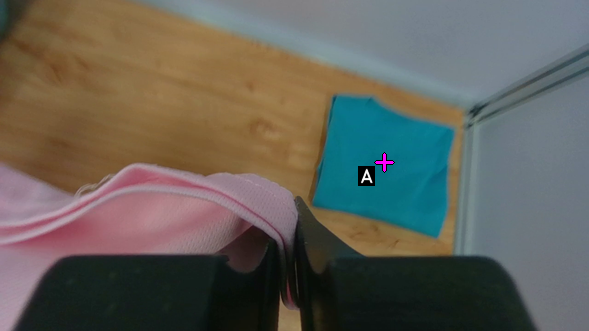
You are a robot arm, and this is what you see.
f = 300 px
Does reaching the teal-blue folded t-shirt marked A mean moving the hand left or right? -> right
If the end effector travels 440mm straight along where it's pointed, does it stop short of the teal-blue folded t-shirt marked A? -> Nope
